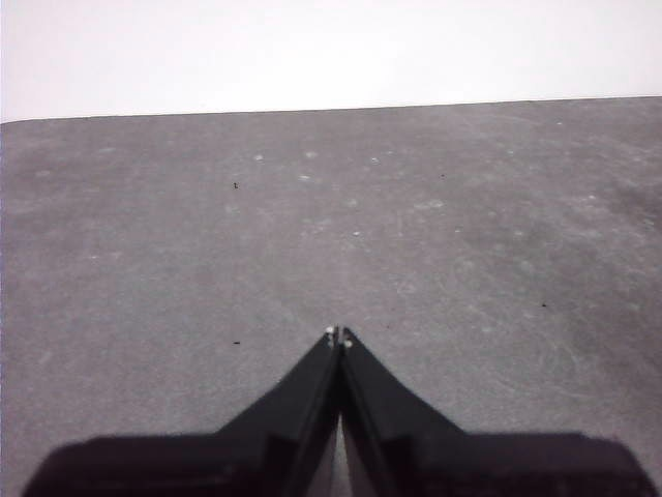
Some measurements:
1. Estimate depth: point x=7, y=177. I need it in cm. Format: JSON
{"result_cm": 52.7}
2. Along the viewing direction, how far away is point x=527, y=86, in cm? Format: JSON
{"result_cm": 82.9}
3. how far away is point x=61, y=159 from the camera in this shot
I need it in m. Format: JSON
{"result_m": 0.572}
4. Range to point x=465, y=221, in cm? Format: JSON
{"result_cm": 46.0}
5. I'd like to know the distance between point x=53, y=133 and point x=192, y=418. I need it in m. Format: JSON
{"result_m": 0.570}
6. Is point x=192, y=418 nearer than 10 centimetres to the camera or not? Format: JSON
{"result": false}
